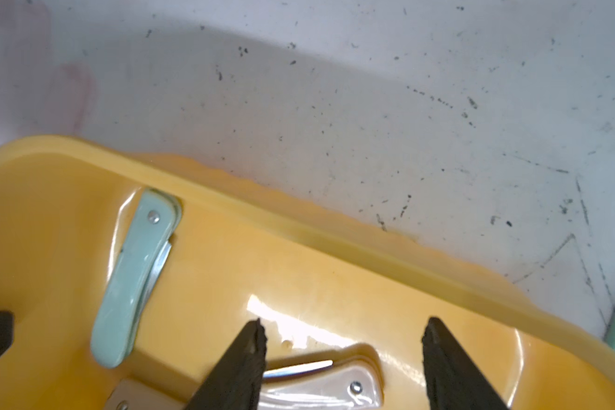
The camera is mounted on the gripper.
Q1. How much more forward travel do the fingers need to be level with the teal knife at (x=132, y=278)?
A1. 0.055 m

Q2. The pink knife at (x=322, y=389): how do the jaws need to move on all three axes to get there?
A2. left 0.009 m, down 0.071 m and forward 0.026 m

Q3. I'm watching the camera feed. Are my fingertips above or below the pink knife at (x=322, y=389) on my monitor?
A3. above

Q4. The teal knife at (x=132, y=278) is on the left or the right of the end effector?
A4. left

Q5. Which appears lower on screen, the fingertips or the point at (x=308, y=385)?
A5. the point at (x=308, y=385)

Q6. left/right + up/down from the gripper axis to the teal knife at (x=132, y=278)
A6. left 0.107 m and down 0.035 m

